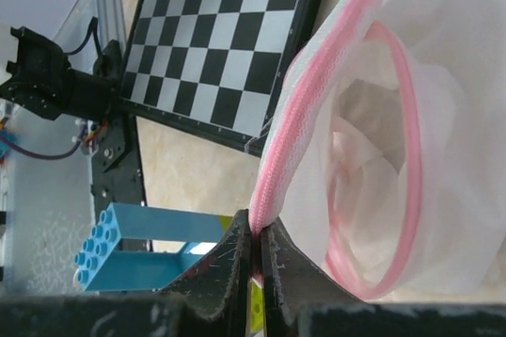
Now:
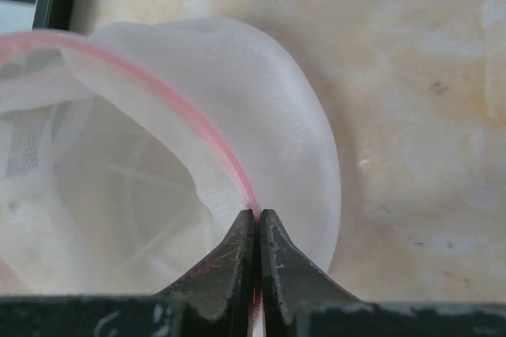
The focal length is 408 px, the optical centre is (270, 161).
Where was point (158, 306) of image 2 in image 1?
on the gripper
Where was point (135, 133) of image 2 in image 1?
[365, 95]
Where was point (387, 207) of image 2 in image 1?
out of view
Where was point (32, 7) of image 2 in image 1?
[292, 10]
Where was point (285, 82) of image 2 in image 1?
[505, 39]
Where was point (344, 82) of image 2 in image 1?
out of view
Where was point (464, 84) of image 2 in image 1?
out of view
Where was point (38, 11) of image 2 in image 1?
[296, 13]
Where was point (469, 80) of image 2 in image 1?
out of view
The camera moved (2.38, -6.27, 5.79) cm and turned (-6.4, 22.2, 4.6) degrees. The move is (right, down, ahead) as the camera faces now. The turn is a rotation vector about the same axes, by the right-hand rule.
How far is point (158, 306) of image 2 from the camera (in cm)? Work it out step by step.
Match in image 1: it moves with the camera, so can't triangulate
Depth ≈ 3.3 cm
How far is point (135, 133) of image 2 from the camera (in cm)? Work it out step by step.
Match in image 1: (365, 95)
Lens distortion: small
With the camera's turn undone = (365, 95) rotated by (6.4, -22.2, -4.6) degrees = (197, 47)
Shift in y = 47 - 133 = -86 px
Pixels from centre = 47 - 161 = -114 px
Depth = (focal length · move down - pixels from centre · move ahead) / shift = (408 · (-6.27) - (-114) · 5.79) / (-86) = (-2558.16 - (-660.06)) / (-86) = -1898.1 / (-86) = 22.1 cm
